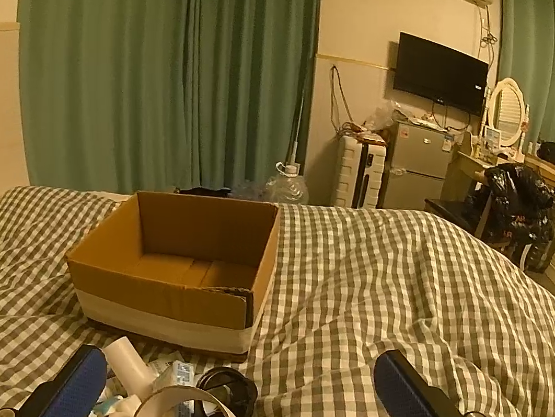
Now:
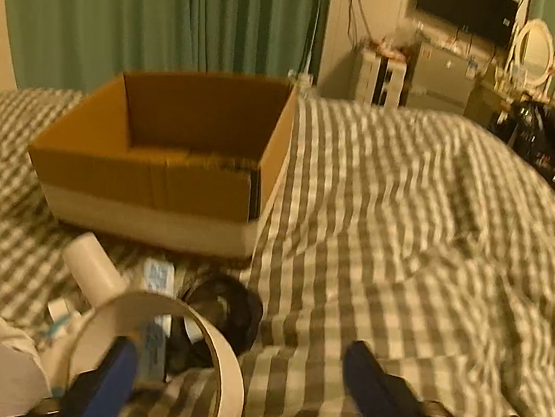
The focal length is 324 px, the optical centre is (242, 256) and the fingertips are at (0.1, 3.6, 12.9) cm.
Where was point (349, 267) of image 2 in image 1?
[322, 358]
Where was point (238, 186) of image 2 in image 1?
[236, 304]
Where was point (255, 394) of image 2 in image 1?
out of view
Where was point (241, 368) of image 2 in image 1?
out of view
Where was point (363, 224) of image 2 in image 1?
[334, 322]
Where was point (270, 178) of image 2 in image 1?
[261, 291]
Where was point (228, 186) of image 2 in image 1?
[229, 304]
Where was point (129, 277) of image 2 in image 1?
[157, 369]
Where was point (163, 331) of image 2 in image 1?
[189, 410]
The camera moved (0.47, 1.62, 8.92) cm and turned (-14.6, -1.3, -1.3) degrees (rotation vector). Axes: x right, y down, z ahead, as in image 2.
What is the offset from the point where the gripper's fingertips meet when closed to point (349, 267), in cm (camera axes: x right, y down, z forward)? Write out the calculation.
Match in image 1: (322, 358)
Lens distortion: small
With the camera's turn undone = (322, 358) rotated by (14.6, 1.3, 1.3) degrees = (325, 274)
Parallax in x = 325 - 349 = -24 px
Pixels from centre = 325 - 242 = 83 px
Depth = (focal length × move right - pixels from centre × move ahead) / parallax = (324 × 0.47 - 83 × 8.92) / (-24) = (152.28 - 740.36) / (-24) = -588.08 / (-24) = 24.5 cm
Right of the camera ≈ 8.5 cm
Down from the camera ≈ 0.8 cm
From the fingertips = (right, down, depth) - fingertips = (8.5, 0.8, 24.5) - (0.1, 3.6, 12.9) = (8.4, -2.8, 11.6) cm
Would closing now pinch that exact spot? no
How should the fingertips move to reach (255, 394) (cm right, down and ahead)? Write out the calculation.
Match in image 1: out of view, so can't triangulate
Depth ≈ 15.2 cm
Right of the camera ≈ 0.7 cm
Down from the camera ≈ 6.9 cm
From the fingertips = (right, down, depth) - fingertips = (0.7, 6.9, 15.2) - (0.1, 3.6, 12.9) = (0.6, 3.3, 2.3) cm
Would closing now pinch that exact spot? no
